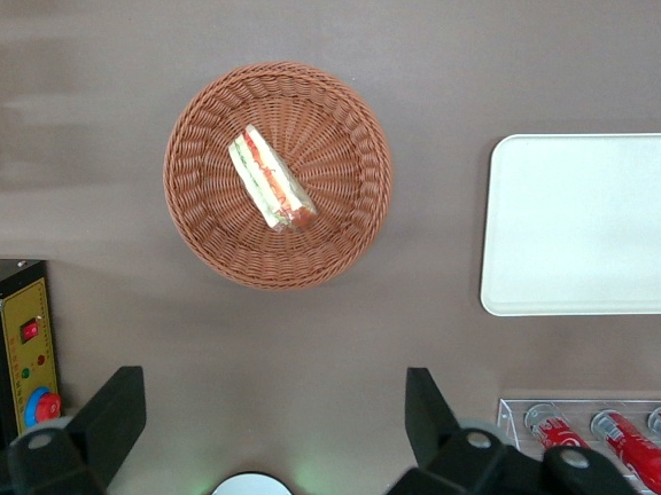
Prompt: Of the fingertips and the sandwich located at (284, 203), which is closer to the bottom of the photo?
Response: The fingertips.

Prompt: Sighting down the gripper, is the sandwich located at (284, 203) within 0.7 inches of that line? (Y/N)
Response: N.

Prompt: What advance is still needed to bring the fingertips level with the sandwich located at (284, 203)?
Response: 14.1 inches.

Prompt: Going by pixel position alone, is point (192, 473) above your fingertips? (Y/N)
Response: N.

